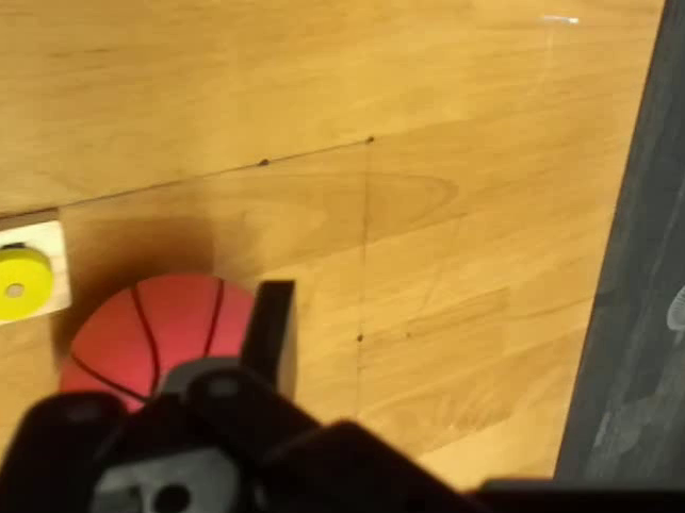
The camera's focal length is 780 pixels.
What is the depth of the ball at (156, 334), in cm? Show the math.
Actual size ≈ 9.8 cm
Edge pixels: (61, 383), (245, 290)
Apparent size = √((245 - 61)² + (383 - 290)²) = 206 px
Depth = focal length · actual size / apparent size = 780 · 9.8 / 206 = 37.1 cm
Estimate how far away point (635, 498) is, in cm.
9.5
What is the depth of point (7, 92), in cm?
35.6
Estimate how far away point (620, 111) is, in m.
0.559
